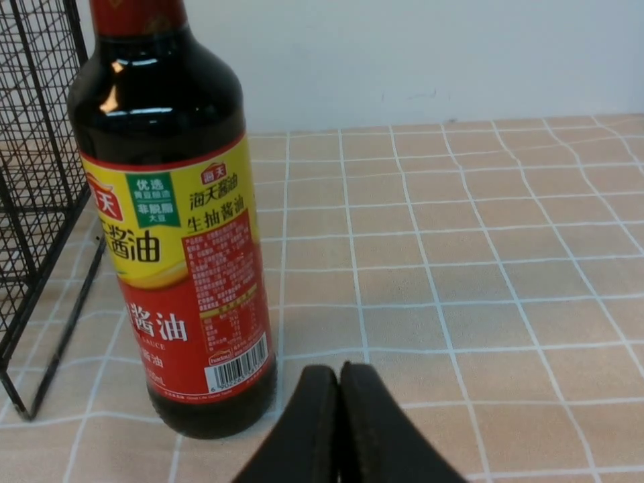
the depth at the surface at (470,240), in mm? 439 mm
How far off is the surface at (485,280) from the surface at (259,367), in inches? 7.3 in
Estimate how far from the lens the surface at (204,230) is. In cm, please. 21.9 cm
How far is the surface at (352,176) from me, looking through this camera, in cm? 52.3 cm
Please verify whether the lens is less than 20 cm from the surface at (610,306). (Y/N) N
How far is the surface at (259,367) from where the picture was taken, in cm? 28.2 cm
